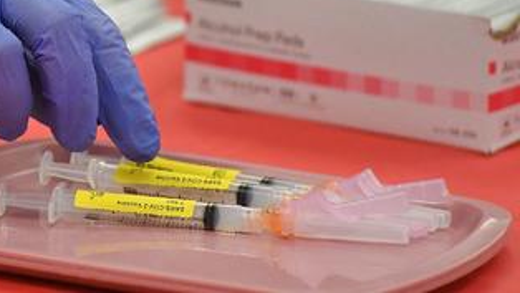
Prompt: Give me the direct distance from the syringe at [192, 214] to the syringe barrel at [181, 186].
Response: Roughly 2.2 cm.

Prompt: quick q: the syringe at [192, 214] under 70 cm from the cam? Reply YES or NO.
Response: NO.

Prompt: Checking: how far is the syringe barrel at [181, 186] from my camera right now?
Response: Roughly 100.3 cm.

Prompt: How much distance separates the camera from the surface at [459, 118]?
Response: Roughly 108.9 cm.

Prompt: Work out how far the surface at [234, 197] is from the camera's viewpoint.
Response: Roughly 99.3 cm.

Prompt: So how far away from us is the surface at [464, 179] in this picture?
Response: Roughly 106.6 cm.

